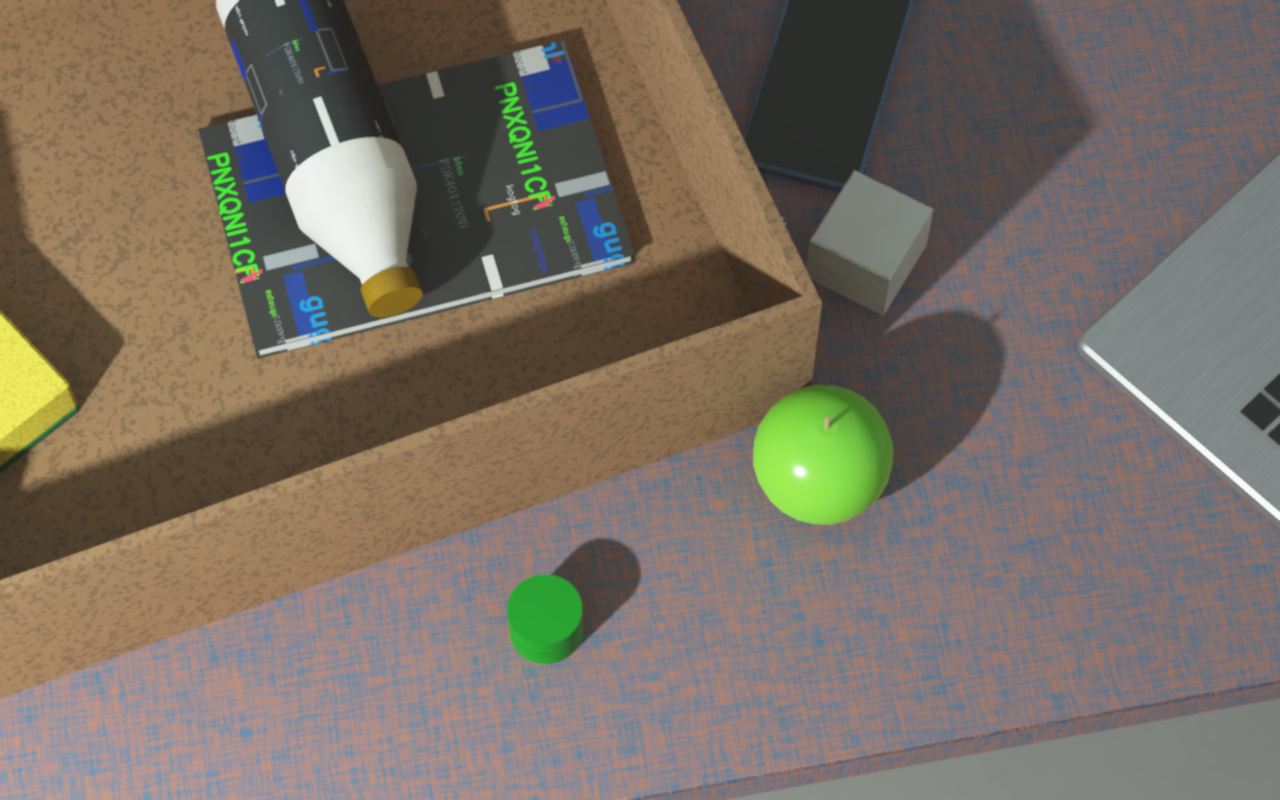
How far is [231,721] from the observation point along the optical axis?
141.3 cm

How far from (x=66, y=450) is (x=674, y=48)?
386 millimetres

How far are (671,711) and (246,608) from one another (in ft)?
0.742

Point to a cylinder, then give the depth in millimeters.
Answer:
(545, 619), 1407 millimeters

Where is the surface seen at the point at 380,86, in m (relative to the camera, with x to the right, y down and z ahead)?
(-0.146, -0.176, 1.562)

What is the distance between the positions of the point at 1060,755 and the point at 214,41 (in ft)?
3.041

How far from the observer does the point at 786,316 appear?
4.530ft

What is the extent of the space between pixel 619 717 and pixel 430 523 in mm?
139

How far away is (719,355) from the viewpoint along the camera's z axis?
139.0 centimetres

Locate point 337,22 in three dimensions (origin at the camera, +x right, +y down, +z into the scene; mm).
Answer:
(-164, -204, 1507)

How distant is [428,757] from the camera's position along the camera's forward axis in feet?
4.610

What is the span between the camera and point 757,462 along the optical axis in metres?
1.432

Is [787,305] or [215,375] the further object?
[215,375]

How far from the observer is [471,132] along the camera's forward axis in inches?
61.01

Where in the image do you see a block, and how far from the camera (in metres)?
(868, 242), 1.486 metres

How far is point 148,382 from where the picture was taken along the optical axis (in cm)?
149.3

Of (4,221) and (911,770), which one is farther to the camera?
(911,770)

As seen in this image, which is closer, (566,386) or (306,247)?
(566,386)

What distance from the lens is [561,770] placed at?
1.402 metres
